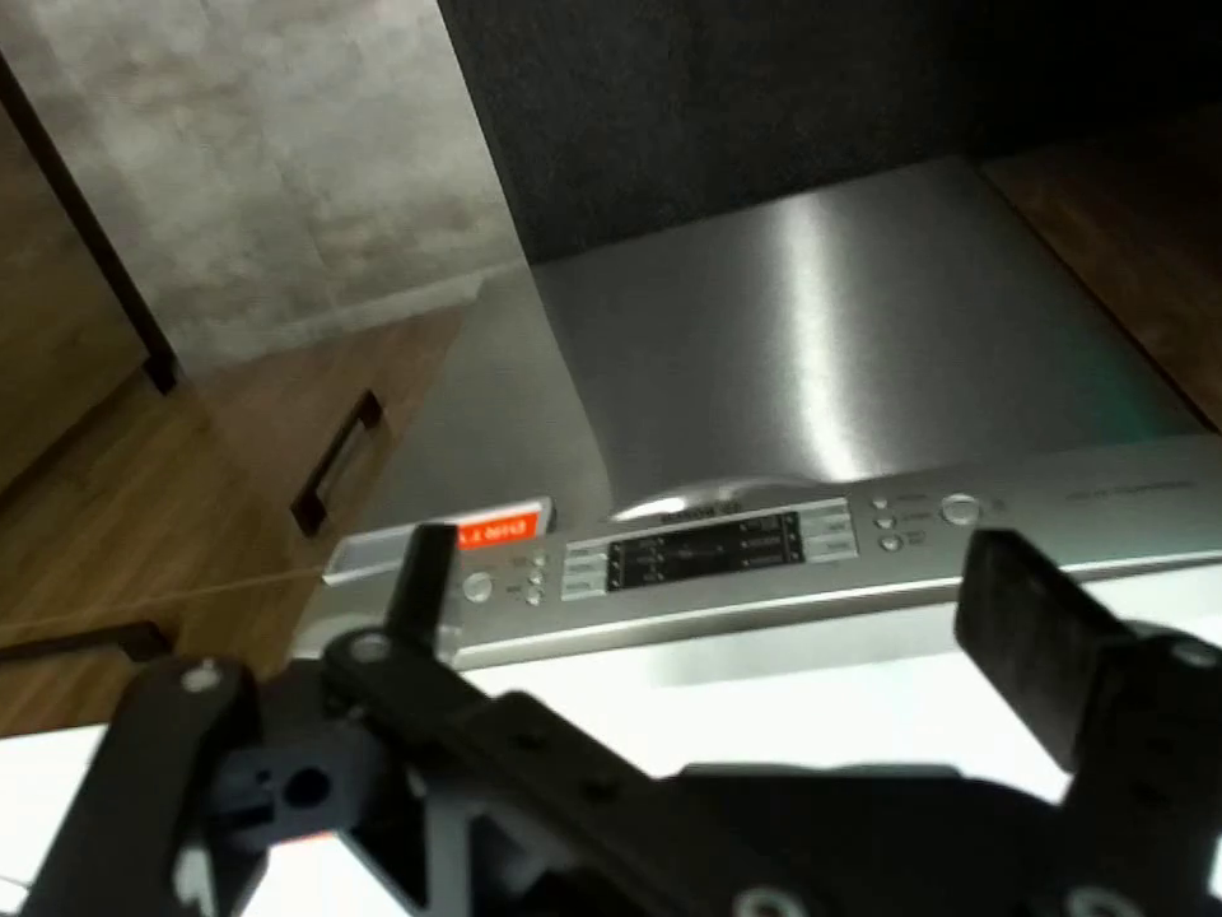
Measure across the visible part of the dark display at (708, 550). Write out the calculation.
True size ≈ 11.9 cm
Opposite edges: (607, 566), (800, 536)
Size in pixels = √((800 − 607)² + (566 − 536)²) = 195 px
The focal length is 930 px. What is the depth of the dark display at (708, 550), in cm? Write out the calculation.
Depth = focal length × true size / size in pixels = 930 × 11.9 / 195 = 56.8 cm
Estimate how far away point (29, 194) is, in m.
1.263
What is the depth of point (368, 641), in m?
0.115
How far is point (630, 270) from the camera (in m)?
1.091
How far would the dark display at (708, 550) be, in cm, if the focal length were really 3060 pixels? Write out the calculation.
Depth = focal length × true size / size in pixels = 3060 × 11.9 / 195 = 186.7 cm
